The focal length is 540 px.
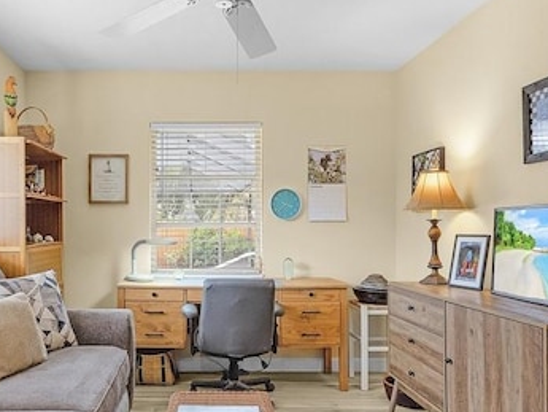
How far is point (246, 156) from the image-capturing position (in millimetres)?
4587

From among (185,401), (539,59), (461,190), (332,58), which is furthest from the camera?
(332,58)

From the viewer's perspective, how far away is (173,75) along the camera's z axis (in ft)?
14.7

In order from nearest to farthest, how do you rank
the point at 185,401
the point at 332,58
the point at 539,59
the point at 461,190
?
the point at 185,401 → the point at 539,59 → the point at 461,190 → the point at 332,58

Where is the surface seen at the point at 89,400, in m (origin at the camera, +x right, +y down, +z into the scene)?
(-0.70, 0.74, 1.96)

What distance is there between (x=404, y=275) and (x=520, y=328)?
2300 mm

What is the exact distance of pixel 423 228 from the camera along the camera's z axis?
162 inches

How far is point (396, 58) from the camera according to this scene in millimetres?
4367

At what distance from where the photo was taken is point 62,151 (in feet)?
14.3

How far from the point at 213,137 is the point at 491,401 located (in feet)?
9.82

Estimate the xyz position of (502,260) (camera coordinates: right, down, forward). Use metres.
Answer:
(1.11, 0.27, 2.81)

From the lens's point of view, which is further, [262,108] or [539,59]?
[262,108]

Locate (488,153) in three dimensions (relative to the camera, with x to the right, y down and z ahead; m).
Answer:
(1.21, -0.29, 3.29)

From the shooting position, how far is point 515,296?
2.66 meters

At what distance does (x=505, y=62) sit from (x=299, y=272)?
219 cm

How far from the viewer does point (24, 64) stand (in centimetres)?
419

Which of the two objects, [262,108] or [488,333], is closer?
[488,333]

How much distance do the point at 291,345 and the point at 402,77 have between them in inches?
91.4

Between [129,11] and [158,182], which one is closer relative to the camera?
[129,11]

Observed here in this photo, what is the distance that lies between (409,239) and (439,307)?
1.62 metres

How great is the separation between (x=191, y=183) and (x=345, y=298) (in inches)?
61.8

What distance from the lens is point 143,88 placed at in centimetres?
446

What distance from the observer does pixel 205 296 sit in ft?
11.4
